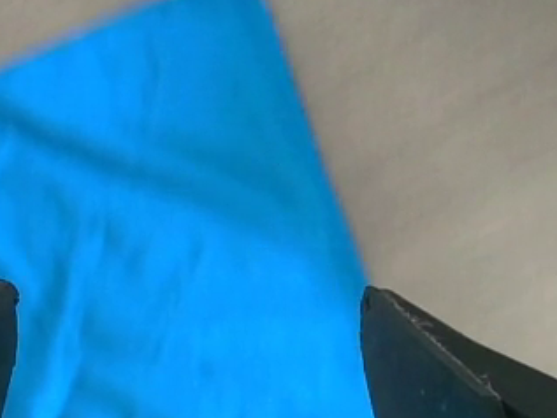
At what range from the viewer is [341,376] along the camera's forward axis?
29.8 cm

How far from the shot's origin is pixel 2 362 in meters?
0.135

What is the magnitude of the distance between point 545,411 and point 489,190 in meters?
0.212

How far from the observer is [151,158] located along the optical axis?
30.8 centimetres

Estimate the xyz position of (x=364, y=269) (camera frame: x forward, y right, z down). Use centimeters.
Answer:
(29.6, 3.5, 2.6)

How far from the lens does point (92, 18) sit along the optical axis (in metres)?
0.310

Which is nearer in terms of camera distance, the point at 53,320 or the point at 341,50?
the point at 341,50

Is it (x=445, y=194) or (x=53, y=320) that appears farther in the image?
(x=53, y=320)

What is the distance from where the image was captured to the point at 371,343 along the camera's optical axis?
5.70 inches

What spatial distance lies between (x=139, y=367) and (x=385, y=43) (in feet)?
0.590

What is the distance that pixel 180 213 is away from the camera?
1.006 feet

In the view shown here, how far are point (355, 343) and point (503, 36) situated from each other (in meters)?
0.138

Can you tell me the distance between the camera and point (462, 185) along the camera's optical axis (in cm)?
28.8

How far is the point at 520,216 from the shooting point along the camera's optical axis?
0.935 ft

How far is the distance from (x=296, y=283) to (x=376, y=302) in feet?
0.519

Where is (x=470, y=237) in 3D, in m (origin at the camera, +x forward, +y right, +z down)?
(0.288, 0.076, 0.012)

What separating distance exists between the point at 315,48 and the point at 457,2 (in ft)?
0.192

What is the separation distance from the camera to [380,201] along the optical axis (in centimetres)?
29.4

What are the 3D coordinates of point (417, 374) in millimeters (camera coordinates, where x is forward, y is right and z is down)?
(115, 22, 27)

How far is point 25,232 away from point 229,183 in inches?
4.08
